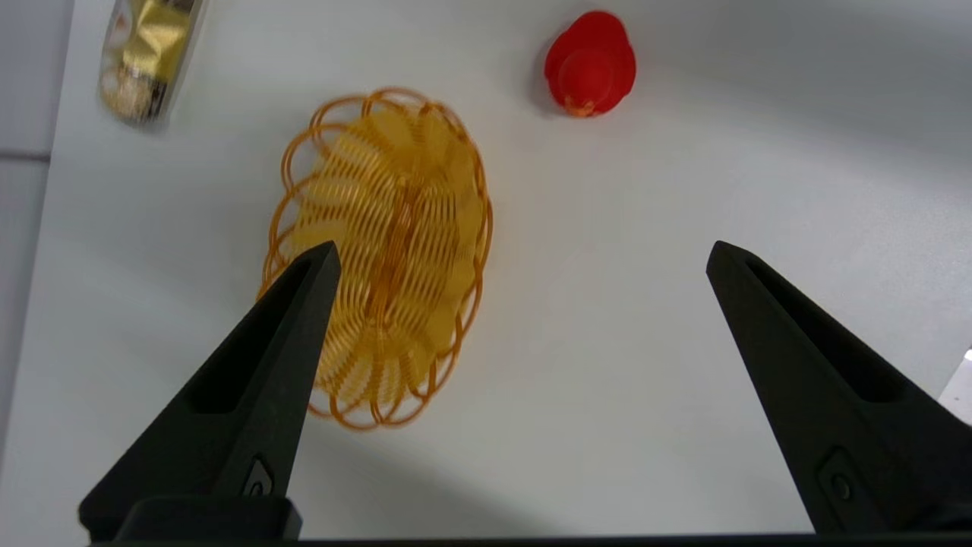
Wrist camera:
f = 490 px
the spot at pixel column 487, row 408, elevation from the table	0.0 cm
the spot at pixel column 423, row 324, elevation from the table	2.8 cm
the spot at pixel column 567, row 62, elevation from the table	3.0 cm
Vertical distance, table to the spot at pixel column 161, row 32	2.4 cm
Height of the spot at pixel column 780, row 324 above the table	19.1 cm
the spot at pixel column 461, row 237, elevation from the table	2.5 cm
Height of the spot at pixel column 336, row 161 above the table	3.9 cm
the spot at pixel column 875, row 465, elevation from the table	21.5 cm
